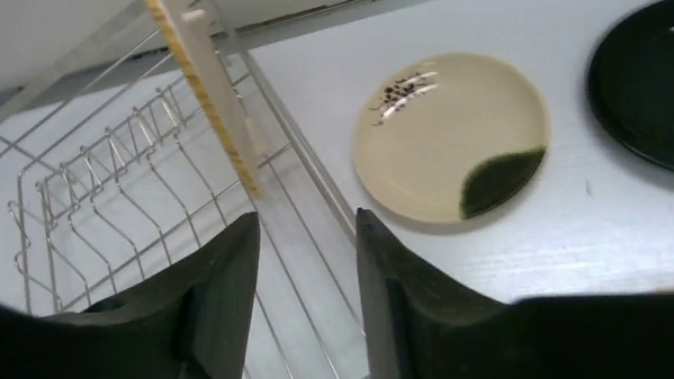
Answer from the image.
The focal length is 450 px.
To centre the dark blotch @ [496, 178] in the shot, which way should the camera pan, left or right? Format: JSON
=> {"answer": "right"}
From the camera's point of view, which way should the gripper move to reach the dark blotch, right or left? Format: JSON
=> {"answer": "right"}
